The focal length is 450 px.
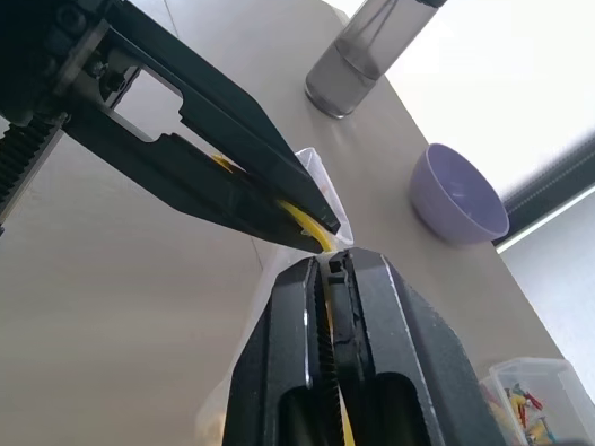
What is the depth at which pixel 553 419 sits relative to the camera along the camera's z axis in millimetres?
439

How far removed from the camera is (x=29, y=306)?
0.201 m

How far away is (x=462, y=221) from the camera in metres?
0.494

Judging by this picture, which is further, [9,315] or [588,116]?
[588,116]

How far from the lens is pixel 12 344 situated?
0.188 meters

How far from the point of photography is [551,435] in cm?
42.2

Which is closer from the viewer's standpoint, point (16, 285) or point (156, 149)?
point (156, 149)

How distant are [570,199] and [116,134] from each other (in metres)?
0.827

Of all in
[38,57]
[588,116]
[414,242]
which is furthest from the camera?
[588,116]

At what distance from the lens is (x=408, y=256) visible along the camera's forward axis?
1.564 ft

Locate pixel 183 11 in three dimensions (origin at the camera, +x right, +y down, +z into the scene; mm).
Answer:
(-113, -210, 446)

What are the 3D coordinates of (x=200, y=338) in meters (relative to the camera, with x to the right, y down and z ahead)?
(-0.055, 0.065, 0.249)

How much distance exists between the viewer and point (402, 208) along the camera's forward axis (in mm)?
532

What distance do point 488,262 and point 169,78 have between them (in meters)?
0.597

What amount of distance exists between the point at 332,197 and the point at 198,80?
0.054m

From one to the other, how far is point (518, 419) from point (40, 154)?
44.7 cm

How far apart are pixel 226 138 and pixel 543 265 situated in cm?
84.8

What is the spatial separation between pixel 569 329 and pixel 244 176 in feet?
2.743

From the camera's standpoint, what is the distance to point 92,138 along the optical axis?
11.5 cm

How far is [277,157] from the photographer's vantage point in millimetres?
120

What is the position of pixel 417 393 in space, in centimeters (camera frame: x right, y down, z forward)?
(1.6, 2.3, 5.9)

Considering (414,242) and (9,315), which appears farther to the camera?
(414,242)

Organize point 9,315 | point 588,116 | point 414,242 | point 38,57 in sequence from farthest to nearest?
point 588,116 → point 414,242 → point 9,315 → point 38,57
